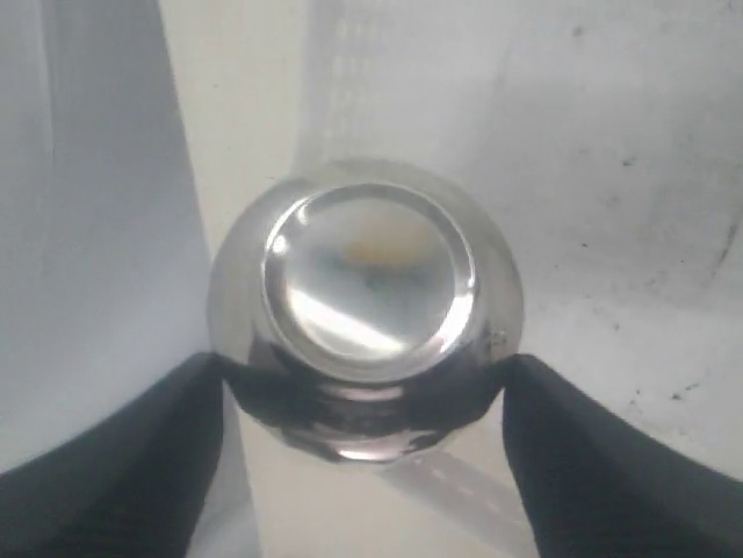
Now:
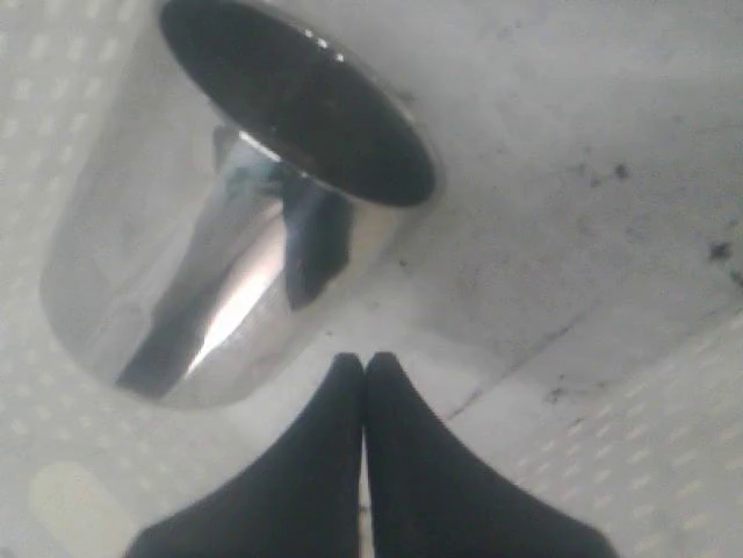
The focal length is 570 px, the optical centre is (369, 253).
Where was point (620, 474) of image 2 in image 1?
out of view
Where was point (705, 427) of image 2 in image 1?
out of view
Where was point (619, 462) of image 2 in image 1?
out of view
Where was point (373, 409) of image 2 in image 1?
on the gripper
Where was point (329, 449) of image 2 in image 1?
on the gripper
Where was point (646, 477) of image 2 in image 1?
out of view
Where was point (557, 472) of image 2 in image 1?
out of view
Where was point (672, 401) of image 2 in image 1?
out of view
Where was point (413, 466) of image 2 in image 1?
on the gripper
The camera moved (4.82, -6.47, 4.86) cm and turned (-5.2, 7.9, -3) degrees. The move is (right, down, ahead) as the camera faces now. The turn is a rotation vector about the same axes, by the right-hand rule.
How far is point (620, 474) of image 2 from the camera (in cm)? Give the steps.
In image 1: out of view, so can't triangulate
Depth by eye ≈ 17.8 cm
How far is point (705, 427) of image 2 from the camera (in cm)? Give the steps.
In image 1: out of view, so can't triangulate
Depth by eye ≈ 16.2 cm
